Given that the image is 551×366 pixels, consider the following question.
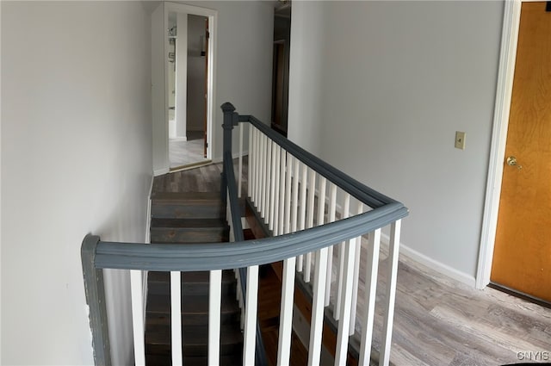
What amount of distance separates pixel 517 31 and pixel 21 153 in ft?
9.28

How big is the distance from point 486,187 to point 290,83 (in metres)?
2.74

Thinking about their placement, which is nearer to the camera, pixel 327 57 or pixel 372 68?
pixel 372 68

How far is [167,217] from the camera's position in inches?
178

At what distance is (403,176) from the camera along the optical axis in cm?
362

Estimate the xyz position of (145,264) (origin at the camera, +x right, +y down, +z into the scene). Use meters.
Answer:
(-0.35, 0.22, 1.18)

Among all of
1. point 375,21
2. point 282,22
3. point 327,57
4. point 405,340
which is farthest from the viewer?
point 282,22

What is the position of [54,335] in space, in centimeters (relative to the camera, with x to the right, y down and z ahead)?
(-60, 42, 121)

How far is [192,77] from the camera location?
28.7 ft

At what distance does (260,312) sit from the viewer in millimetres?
4562

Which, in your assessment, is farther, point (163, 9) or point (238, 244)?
point (163, 9)

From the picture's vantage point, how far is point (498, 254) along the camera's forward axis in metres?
3.02

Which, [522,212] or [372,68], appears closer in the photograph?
[522,212]

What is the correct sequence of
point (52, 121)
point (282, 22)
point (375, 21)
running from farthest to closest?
1. point (282, 22)
2. point (375, 21)
3. point (52, 121)

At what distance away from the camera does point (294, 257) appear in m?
1.31

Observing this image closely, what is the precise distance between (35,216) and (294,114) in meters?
4.25

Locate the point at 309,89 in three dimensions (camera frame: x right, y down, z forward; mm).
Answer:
(390, -1076, 5082)

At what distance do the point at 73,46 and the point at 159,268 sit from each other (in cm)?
76

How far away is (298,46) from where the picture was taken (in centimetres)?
501

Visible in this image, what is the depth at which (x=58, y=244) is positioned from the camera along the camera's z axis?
1.23m

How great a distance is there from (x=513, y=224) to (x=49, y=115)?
2808 millimetres

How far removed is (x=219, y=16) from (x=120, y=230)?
4.34 metres

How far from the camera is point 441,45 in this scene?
3166 millimetres
